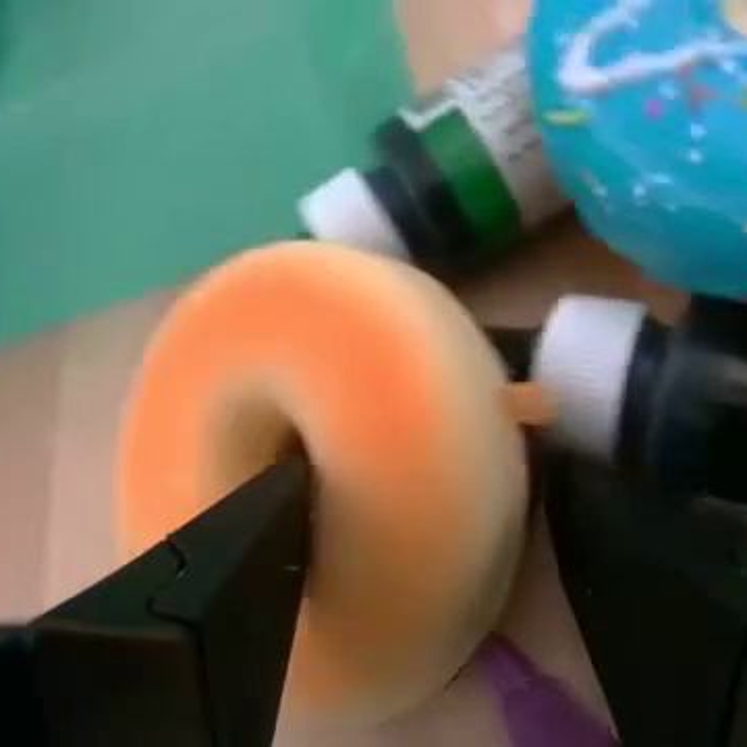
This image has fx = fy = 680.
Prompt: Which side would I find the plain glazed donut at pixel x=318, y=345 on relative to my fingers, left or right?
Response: left

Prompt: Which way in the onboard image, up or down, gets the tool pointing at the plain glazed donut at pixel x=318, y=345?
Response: up

